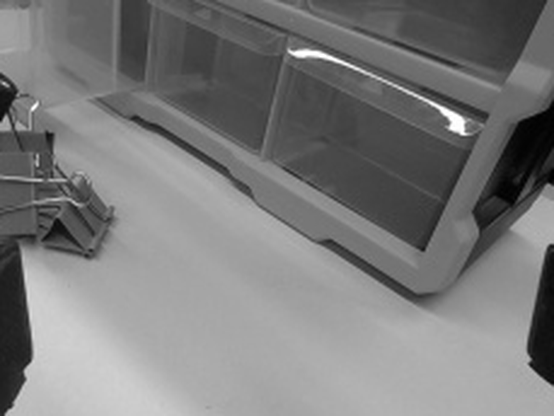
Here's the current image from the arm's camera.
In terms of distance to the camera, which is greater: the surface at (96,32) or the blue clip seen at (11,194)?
the surface at (96,32)
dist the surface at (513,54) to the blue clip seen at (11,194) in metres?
roughly 0.240 metres
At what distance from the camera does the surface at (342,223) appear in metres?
roughly 0.303 metres
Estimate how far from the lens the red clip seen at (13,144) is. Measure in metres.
roughly 0.268 metres
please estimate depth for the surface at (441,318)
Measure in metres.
roughly 0.287 metres
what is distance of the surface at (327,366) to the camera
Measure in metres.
roughly 0.239 metres
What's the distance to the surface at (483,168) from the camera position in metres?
roughly 0.248 metres
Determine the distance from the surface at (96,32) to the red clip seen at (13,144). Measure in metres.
roughly 0.113 metres
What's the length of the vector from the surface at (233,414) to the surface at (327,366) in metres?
roughly 0.054 metres
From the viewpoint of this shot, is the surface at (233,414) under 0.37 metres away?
yes
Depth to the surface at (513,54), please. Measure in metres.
roughly 0.235 metres
